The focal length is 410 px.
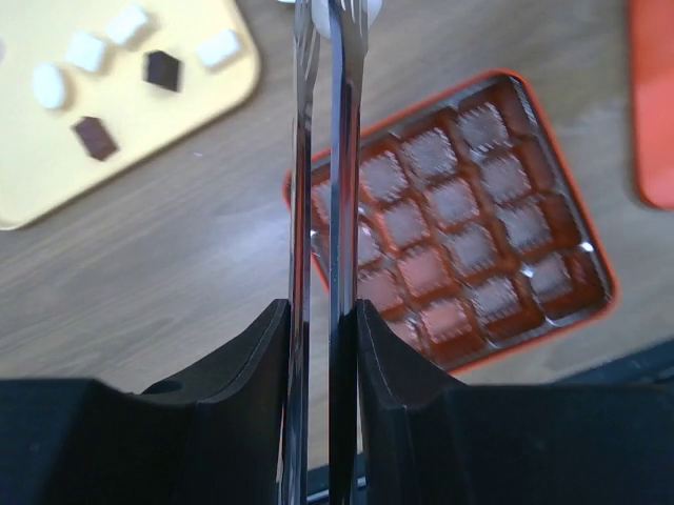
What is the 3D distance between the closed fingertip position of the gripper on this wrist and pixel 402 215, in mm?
204

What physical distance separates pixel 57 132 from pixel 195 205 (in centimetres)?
15.2

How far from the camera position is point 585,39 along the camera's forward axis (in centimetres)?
31.3

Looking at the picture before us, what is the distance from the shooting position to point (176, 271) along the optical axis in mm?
376

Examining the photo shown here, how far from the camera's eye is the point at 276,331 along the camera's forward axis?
0.110 meters

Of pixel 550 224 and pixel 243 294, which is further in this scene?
pixel 243 294

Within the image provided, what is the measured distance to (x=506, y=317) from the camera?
32.5 cm

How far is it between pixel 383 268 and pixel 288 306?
21.4cm

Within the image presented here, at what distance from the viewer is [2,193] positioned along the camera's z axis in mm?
393

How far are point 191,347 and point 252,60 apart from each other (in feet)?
0.856

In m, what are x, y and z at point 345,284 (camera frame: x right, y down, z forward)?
(0.002, 0.008, 0.125)

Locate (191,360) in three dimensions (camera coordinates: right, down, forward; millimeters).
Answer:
(-138, 96, 382)

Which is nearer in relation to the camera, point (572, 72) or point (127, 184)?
point (572, 72)

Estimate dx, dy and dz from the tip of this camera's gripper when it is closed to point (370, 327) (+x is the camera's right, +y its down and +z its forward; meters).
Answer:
(0.015, 0.000, -0.038)

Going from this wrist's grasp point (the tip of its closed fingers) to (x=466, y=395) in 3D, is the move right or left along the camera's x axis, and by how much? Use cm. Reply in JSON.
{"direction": "right", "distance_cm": 1.7}

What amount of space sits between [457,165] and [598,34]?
0.144 m

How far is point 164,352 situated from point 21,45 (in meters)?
0.314

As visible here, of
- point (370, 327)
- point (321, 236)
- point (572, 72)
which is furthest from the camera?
point (572, 72)

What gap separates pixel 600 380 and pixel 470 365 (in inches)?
5.15

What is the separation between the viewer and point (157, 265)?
0.379 metres

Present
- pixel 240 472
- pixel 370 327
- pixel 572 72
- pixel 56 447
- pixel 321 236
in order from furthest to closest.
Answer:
1. pixel 572 72
2. pixel 321 236
3. pixel 370 327
4. pixel 240 472
5. pixel 56 447

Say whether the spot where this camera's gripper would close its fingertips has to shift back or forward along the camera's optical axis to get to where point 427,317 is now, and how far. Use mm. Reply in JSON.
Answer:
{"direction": "forward", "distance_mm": 190}

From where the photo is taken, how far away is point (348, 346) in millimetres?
121

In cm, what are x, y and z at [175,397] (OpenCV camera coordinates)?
(-2.6, 2.2, 6.4)

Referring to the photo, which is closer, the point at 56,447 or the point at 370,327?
the point at 56,447

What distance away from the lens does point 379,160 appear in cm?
33.5

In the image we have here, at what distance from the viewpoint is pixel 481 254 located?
12.99 inches
